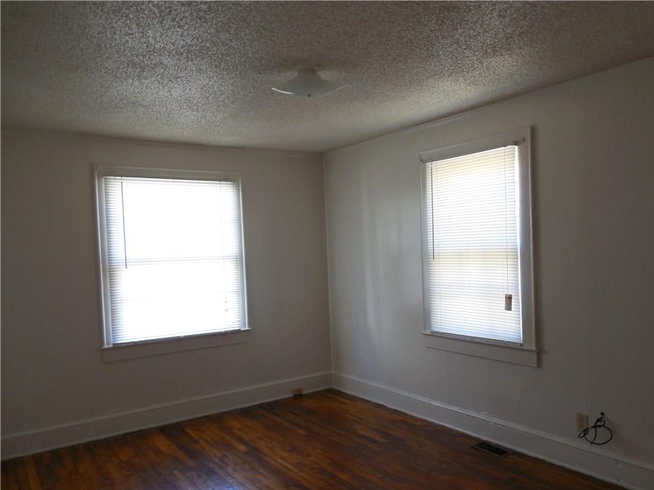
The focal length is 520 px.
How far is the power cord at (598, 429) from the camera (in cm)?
315.2
